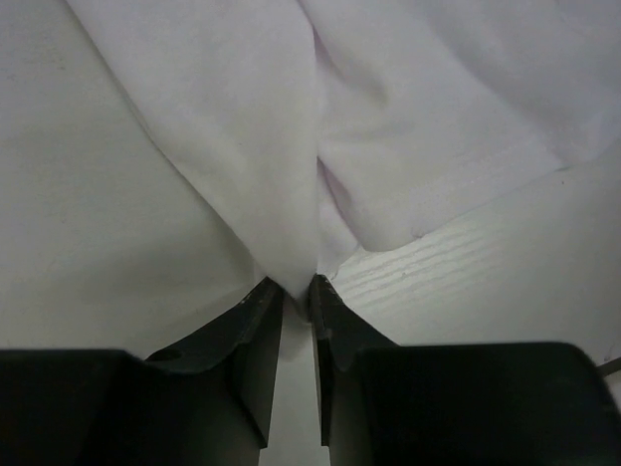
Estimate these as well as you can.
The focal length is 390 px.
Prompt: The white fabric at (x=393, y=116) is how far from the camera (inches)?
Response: 5.9 in

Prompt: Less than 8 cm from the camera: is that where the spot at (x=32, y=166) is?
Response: no

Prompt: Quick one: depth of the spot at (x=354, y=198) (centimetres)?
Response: 15.3 cm

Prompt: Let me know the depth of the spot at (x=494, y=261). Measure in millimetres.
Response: 176 mm

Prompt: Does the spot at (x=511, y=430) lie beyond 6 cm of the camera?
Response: no

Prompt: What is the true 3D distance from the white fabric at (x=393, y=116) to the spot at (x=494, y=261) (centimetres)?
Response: 8.1 cm

